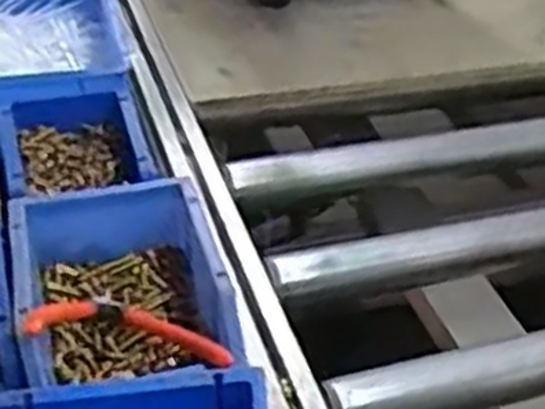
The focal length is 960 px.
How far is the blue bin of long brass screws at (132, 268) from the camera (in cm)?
60.2
